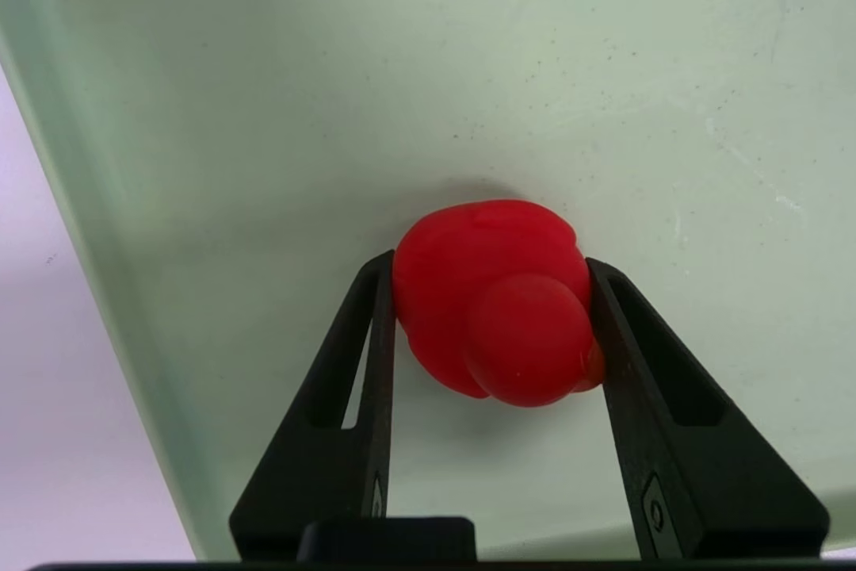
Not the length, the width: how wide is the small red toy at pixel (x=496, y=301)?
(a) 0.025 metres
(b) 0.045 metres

b

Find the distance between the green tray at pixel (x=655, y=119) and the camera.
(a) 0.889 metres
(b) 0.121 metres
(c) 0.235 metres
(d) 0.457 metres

b

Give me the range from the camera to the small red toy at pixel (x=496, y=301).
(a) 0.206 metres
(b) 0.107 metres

b

